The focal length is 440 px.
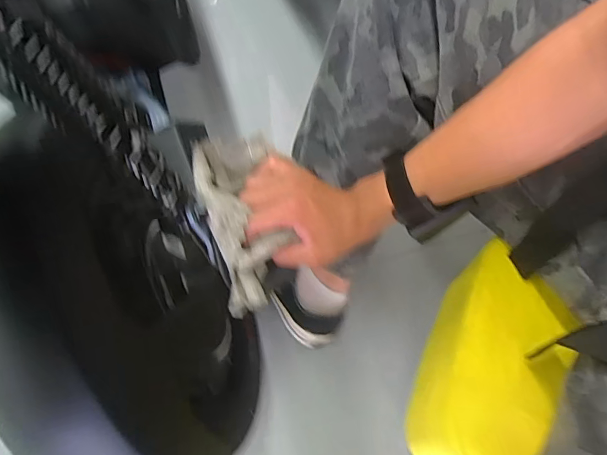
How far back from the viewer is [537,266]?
425mm

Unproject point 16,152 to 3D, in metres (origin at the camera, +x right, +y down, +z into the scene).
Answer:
(-0.227, -0.059, 0.345)

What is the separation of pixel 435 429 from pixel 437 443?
14mm

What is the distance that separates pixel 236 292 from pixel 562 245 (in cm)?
29.6

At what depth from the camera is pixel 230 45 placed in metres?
1.618

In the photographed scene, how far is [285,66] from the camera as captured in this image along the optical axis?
175.8 centimetres

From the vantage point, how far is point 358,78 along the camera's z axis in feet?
1.518

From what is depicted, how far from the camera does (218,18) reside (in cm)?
151.7

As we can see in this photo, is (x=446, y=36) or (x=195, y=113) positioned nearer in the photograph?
(x=446, y=36)

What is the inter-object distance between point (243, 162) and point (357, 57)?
0.167 m

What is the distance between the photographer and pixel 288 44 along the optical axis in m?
1.693

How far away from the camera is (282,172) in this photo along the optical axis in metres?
0.427

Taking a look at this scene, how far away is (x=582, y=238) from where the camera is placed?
373 millimetres

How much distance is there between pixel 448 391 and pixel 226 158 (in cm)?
30.5

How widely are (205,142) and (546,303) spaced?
38.2 centimetres

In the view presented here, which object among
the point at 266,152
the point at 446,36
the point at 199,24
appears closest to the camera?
the point at 446,36

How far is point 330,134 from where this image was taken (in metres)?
0.542

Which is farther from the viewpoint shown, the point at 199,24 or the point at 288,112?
the point at 288,112

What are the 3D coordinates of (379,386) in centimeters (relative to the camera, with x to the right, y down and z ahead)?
(11.8, 24.8, 67.7)

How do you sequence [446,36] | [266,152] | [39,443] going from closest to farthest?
[39,443] < [446,36] < [266,152]

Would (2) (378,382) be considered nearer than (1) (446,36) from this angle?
No

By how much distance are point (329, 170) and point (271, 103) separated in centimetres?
138.6

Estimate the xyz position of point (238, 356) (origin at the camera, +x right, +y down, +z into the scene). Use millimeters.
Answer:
(-82, 164, 553)
